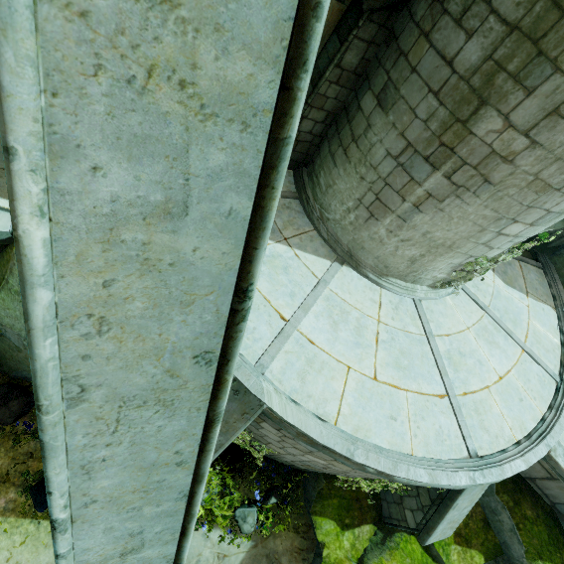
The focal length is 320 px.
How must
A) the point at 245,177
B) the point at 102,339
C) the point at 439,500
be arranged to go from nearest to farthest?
the point at 245,177 → the point at 102,339 → the point at 439,500

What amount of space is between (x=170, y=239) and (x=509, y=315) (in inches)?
449

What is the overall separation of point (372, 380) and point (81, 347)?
636 cm

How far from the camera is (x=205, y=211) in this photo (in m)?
1.10

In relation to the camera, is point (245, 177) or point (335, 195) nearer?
point (245, 177)

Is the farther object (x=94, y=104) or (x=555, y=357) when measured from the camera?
(x=555, y=357)

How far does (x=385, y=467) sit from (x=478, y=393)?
11.7 feet

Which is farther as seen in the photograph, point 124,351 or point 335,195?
point 335,195

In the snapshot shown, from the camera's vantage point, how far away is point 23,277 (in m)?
0.96

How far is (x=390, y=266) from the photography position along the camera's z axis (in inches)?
311

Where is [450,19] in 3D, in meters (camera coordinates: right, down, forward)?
(2.54, -3.98, 5.06)

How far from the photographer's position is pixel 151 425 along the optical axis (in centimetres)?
151

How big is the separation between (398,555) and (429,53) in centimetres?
1057

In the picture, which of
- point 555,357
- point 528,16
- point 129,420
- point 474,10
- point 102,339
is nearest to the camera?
point 102,339

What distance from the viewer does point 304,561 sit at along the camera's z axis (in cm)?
742

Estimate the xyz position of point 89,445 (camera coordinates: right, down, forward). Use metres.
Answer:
(-0.90, 0.77, 1.43)

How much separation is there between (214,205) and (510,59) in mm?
5723

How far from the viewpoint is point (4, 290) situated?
17.6 feet

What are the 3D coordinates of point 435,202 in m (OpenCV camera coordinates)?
(2.95, -1.54, 6.34)

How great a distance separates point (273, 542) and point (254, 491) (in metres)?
1.33

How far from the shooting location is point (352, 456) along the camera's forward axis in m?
5.51

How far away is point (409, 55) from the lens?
571cm

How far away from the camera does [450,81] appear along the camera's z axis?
17.2 ft
